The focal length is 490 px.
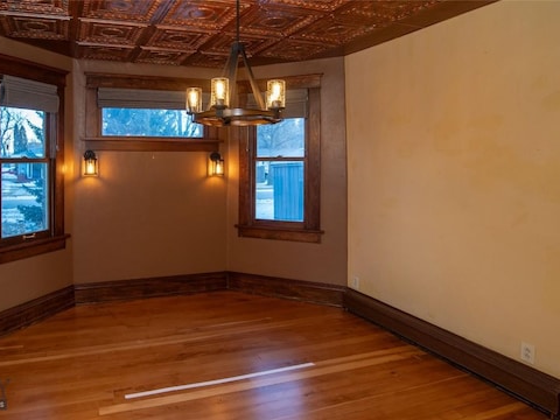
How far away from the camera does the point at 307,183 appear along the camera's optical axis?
17.5 feet

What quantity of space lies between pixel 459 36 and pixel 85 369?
368 centimetres

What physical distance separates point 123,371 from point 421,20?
11.3 ft

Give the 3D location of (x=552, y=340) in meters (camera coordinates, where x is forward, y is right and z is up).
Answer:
(3.15, 1.65, -0.79)

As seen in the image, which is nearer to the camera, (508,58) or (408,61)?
(508,58)

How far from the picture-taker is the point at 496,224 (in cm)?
351

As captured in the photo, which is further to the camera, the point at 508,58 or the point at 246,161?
the point at 246,161

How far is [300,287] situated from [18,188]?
3020 millimetres

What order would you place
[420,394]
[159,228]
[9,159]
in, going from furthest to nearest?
[159,228] → [9,159] → [420,394]

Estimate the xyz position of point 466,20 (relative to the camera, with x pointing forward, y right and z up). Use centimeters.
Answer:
(370, 134, 137)

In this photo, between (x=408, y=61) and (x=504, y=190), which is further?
(x=408, y=61)

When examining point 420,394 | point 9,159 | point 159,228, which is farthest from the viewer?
point 159,228

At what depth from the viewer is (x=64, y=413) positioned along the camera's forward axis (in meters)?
2.88

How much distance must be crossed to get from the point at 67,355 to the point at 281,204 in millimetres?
2735

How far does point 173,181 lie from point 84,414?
305cm

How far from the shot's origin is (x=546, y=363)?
3185 millimetres

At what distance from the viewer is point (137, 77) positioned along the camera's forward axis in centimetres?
521

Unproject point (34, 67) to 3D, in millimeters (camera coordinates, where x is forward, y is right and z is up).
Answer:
(4377, -2249, 1310)

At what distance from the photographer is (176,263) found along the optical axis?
5617mm

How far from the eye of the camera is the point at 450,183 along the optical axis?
3.89 metres

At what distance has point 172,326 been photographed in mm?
4538

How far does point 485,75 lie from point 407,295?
6.26 feet

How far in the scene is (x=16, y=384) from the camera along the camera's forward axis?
3.22 m
